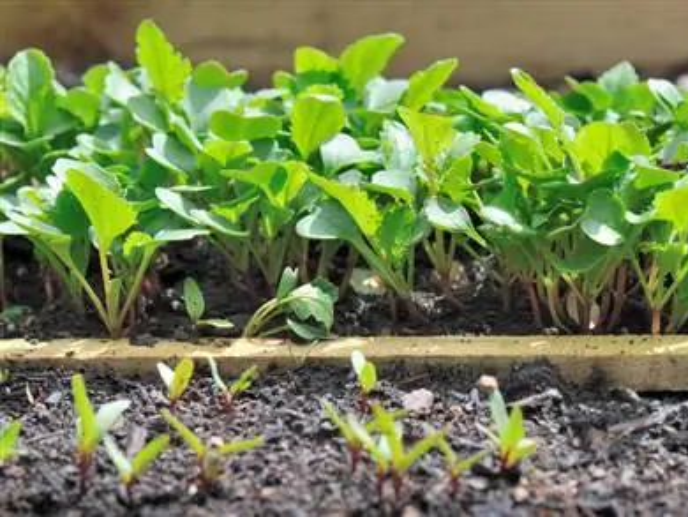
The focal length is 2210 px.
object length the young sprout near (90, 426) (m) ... 0.051
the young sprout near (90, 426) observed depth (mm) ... 988
